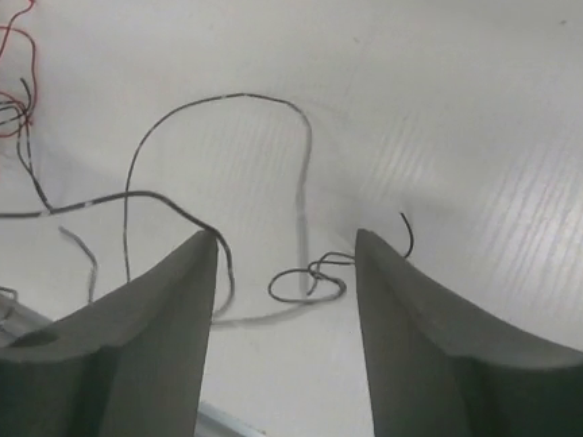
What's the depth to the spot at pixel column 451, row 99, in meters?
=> Approx. 0.264 m
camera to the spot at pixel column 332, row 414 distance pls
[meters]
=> Approx. 0.292 m
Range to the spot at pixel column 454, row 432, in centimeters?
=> Approx. 6.5 cm
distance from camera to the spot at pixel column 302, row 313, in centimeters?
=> Approx. 29.4 cm
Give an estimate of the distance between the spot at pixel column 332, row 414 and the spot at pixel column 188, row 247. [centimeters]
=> Approx. 19.8 cm
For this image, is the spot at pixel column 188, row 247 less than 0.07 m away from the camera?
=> No
